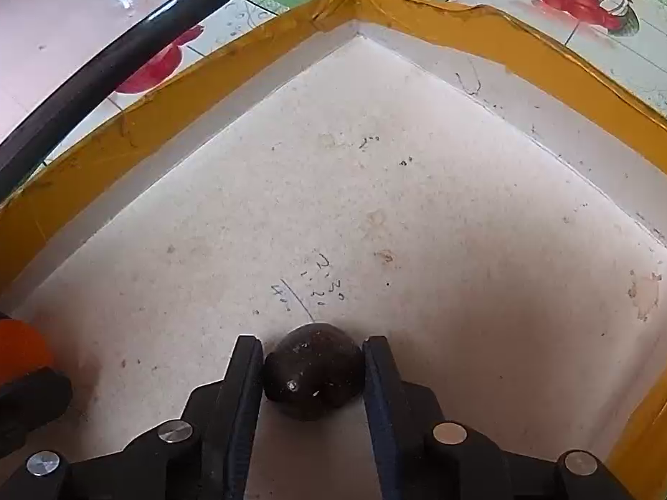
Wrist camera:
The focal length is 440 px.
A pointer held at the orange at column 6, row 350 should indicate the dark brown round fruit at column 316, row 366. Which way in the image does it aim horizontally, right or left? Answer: right
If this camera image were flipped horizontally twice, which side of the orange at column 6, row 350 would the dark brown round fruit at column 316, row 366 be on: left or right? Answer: right
